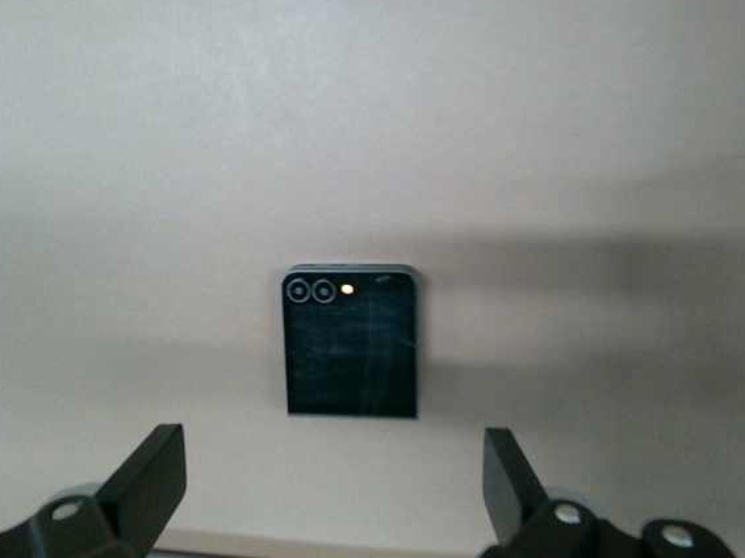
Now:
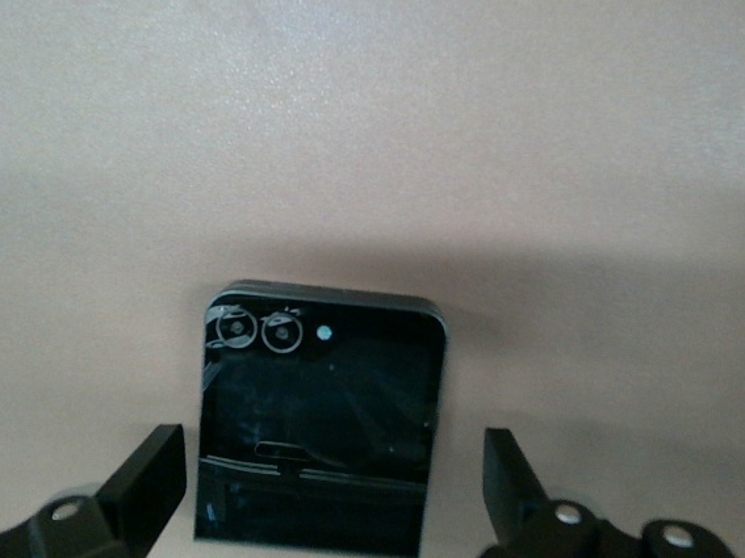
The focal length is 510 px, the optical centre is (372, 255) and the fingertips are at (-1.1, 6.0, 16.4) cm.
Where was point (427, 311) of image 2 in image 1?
[404, 272]
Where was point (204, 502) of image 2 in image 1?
[291, 388]
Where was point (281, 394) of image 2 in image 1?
[328, 327]
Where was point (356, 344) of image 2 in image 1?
[366, 294]
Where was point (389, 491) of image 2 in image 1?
[396, 380]
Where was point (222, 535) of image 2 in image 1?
[304, 410]
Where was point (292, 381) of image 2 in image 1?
[332, 319]
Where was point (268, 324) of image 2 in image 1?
[315, 287]
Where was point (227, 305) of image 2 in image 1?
[292, 278]
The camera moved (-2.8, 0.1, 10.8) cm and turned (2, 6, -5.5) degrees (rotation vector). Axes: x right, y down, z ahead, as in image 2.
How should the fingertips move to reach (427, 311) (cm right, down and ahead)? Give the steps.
Match in image 1: (404, 272)
Lens distortion: small
Corrected for the turn = (404, 272) rotated by (-2, -6, 5.5) degrees = (348, 290)
Disparity in x = 348 - 427 = -79 px
Pixels from centre = 348 - 372 = -24 px
Depth = (focal length · move right - pixels from centre · move ahead) / disparity = (510 · (-2.8) - (-24) · 10.8) / (-79) = (-1428 - (-259.2)) / (-79) = -1168.8 / (-79) = 14.8 cm
Right of the camera = (x - centre x) · depth / focal length = (427 - 372) · 14.8 / 510 = 1.6 cm
Down from the camera = (y - centre y) · depth / focal length = (311 - 255) · 14.8 / 510 = 1.6 cm
Offset = (right, down, depth) - fingertips = (1.6, 1.6, 14.8) - (-1.1, 6.0, 16.4) = (2.7, -4.4, -1.6) cm
Is that point where the fingertips would close? no
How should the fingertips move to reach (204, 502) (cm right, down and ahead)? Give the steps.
Match in image 1: (291, 388)
Lens distortion: small
Corrected for the turn = (291, 388) rotated by (-2, -6, 5.5) degrees = (220, 399)
Disparity in y = 399 - 502 = -103 px
Pixels from centre = 399 - 255 = 144 px
Depth = (focal length · move down - pixels from centre · move ahead) / disparity = (510 · 0.1 - 144 · 10.8) / (-103) = (51 - 1555.2) / (-103) = -1504.2 / (-103) = 14.6 cm
Right of the camera = (x - centre x) · depth / focal length = (204 - 372) · 14.6 / 510 = -4.8 cm
Down from the camera = (y - centre y) · depth / focal length = (502 - 255) · 14.6 / 510 = 7.1 cm
Offset = (right, down, depth) - fingertips = (-4.8, 7.1, 14.6) - (-1.1, 6.0, 16.4) = (-3.7, 1.1, -1.8) cm
Is that point where the fingertips would close? maybe
